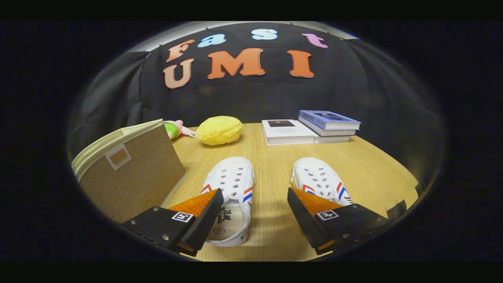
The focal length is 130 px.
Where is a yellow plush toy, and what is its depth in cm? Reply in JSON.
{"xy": [219, 130], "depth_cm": 38.8}
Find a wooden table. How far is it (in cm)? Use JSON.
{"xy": [271, 165], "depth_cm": 30.5}
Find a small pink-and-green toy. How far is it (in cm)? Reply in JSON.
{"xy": [174, 129], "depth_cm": 48.6}
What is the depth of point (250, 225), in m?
0.156
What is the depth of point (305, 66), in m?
0.630
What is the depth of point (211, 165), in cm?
31.6
